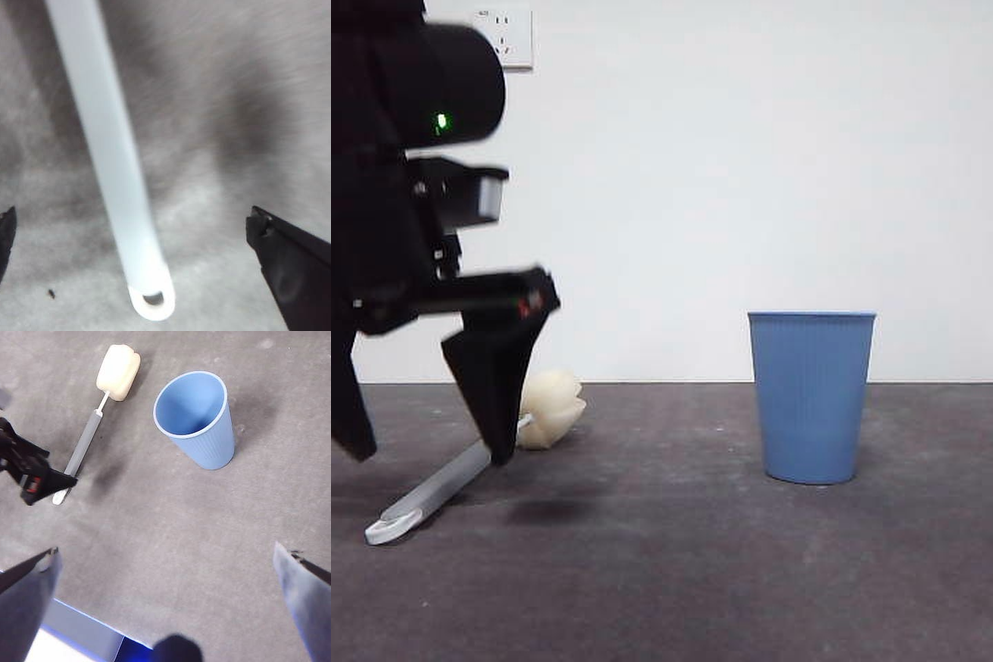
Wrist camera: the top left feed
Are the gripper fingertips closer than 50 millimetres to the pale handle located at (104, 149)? yes
